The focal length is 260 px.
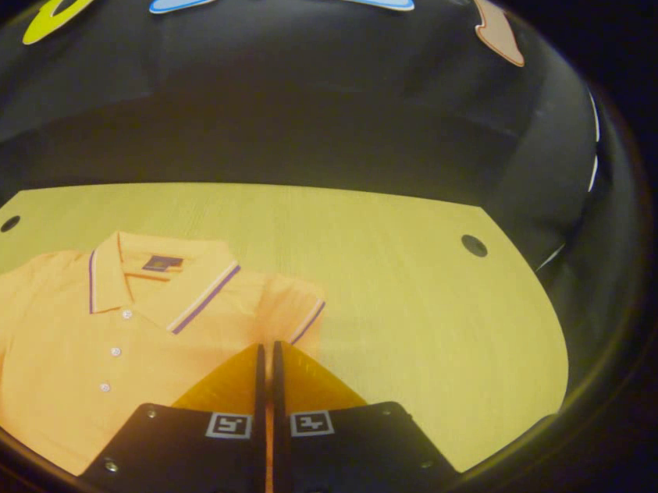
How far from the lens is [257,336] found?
0.615 ft

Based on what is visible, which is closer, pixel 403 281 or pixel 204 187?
pixel 403 281

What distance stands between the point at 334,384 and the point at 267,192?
1.069ft

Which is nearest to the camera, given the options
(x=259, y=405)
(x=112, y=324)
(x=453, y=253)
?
(x=259, y=405)

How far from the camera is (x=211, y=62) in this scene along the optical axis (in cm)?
20.6

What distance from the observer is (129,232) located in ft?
0.780

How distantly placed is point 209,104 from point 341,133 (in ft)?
0.626

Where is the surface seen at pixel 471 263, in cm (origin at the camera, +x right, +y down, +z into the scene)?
(21.7, 2.8, 32.9)

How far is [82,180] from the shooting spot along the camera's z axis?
0.897 feet

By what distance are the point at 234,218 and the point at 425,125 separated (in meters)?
0.331

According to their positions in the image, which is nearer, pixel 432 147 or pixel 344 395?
pixel 344 395

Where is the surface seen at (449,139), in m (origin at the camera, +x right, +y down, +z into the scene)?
(0.218, -0.197, 0.352)

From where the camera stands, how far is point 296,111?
0.951 ft

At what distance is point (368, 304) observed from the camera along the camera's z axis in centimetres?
24.0

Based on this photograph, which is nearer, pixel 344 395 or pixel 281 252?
pixel 344 395

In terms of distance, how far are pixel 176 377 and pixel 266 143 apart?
1.115 feet

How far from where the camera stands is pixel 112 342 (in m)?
0.135

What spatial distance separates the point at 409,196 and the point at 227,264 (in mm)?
351

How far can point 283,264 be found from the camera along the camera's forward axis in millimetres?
259

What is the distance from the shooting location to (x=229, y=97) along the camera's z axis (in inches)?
10.00

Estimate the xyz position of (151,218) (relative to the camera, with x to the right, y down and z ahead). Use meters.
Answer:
(-0.231, -0.042, 0.266)

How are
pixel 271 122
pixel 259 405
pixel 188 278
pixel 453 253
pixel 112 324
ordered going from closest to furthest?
pixel 259 405, pixel 112 324, pixel 188 278, pixel 271 122, pixel 453 253

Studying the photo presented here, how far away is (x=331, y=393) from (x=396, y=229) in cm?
29.4
